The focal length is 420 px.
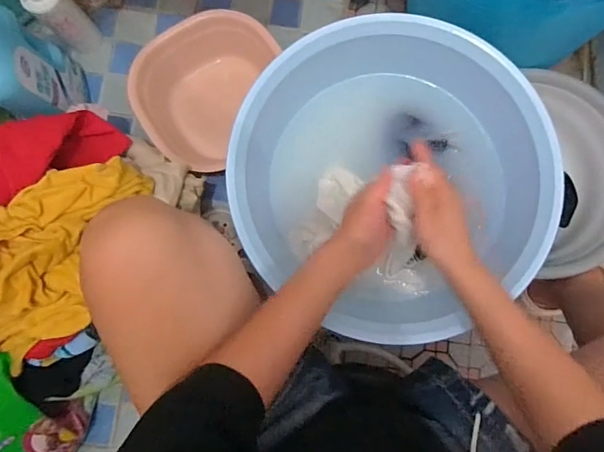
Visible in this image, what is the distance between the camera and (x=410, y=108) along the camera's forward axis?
592mm

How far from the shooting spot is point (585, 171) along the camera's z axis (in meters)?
0.744

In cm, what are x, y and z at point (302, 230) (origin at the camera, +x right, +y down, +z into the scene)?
(0.1, 0.5, 58.6)

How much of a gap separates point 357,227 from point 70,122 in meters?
0.497

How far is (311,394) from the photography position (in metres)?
0.488

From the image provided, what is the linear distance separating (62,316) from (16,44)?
41.3cm

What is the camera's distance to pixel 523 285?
478mm

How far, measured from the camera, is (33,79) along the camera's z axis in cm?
66.3

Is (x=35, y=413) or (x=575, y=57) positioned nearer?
(x=35, y=413)

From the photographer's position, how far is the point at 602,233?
0.679m

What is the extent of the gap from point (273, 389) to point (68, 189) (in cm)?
39.9

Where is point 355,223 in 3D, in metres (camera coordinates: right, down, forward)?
(0.055, -0.003, 0.422)

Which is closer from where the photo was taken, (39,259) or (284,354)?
(284,354)

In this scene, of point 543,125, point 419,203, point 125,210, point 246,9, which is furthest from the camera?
point 246,9

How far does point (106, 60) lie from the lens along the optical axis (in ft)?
2.782

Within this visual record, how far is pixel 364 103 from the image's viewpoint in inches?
23.26

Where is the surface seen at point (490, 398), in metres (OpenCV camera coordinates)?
(0.211, 0.191, 0.473)

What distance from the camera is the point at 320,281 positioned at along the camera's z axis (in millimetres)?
412

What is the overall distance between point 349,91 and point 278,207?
196 mm

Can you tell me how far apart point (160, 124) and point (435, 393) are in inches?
25.19

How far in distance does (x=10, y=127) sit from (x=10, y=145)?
0.031 m

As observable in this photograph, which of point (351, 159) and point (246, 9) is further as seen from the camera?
point (246, 9)

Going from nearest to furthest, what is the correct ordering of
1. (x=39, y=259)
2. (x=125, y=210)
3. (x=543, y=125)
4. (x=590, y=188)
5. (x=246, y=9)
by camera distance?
(x=125, y=210) < (x=543, y=125) < (x=39, y=259) < (x=590, y=188) < (x=246, y=9)
